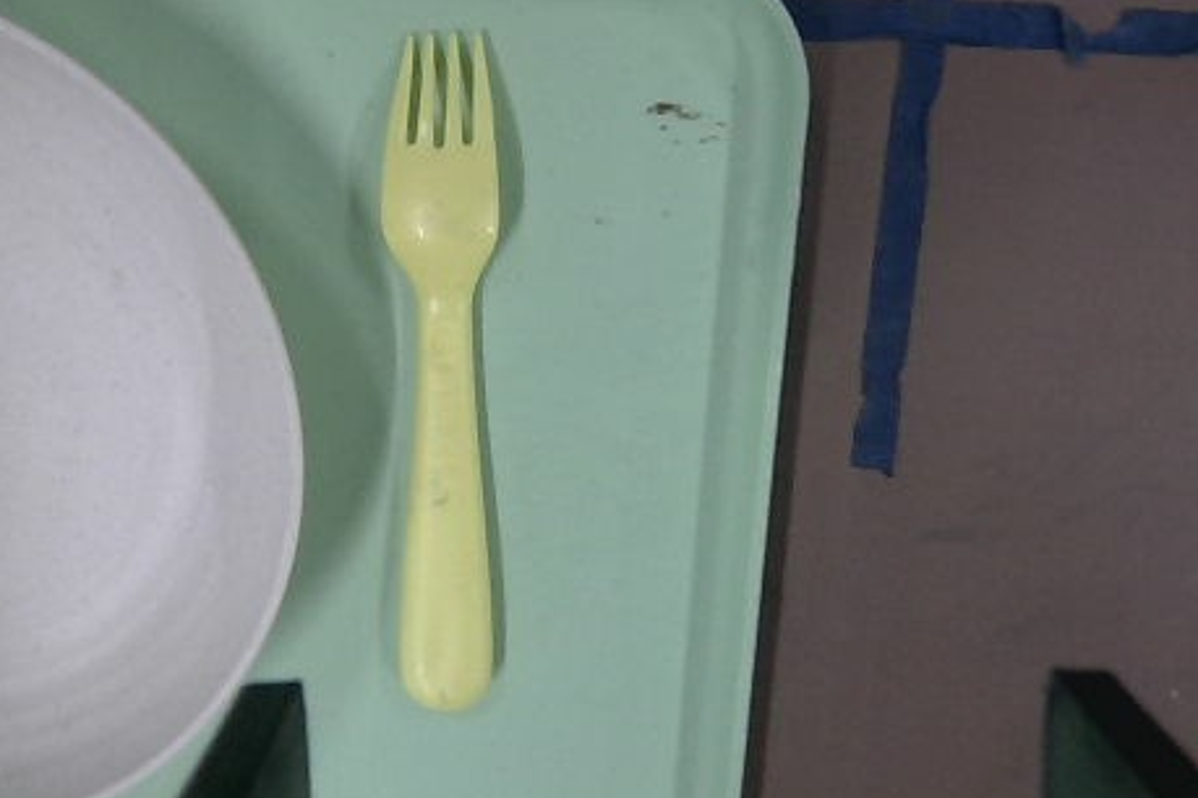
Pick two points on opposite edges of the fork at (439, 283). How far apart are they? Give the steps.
Actual size ≈ 15.5 cm
Edge pixels: (439, 48), (439, 708)
Size in pixels = 708 - 48 = 660 px
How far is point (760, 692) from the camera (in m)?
0.291
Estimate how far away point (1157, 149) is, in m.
0.263
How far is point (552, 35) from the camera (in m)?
0.260
